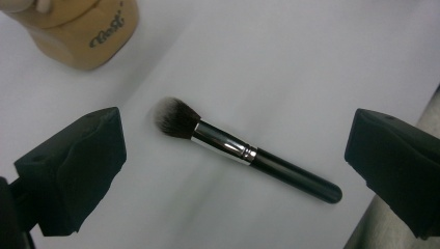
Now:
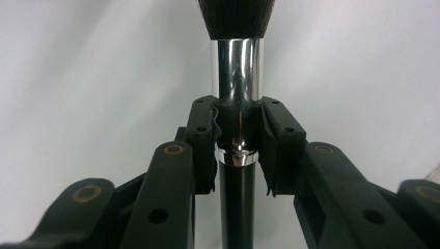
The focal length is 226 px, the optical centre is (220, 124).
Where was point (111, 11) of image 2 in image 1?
[143, 85]
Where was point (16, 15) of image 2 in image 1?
[83, 90]
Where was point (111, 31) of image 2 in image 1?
[142, 96]
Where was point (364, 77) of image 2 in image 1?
[313, 117]
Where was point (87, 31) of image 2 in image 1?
[127, 97]
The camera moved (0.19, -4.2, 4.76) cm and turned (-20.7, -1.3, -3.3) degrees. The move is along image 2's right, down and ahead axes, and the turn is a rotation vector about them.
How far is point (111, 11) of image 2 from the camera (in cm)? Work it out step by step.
Match in image 1: (143, 85)
Lens distortion: small
Corrected for the turn = (143, 85) rotated by (20.7, 1.3, 3.3) degrees = (143, -14)
Disparity in x = 143 - 111 = 32 px
Pixels from centre = 143 - 220 = -77 px
Depth = (focal length · move right - pixels from centre · move ahead) / disparity = (226 · 0.19 - (-77) · 4.76) / 32 = (42.94 - (-366.52)) / 32 = 409.46 / 32 = 12.8 cm
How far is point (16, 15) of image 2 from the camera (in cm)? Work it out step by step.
Match in image 1: (83, 90)
Lens distortion: small
Corrected for the turn = (83, 90) rotated by (20.7, 1.3, 3.3) degrees = (76, -11)
Disparity in x = 76 - 16 = 60 px
Pixels from centre = 76 - 220 = -144 px
Depth = (focal length · move right - pixels from centre · move ahead) / disparity = (226 · 0.19 - (-144) · 4.76) / 60 = (42.94 - (-685.44)) / 60 = 728.38 / 60 = 12.1 cm
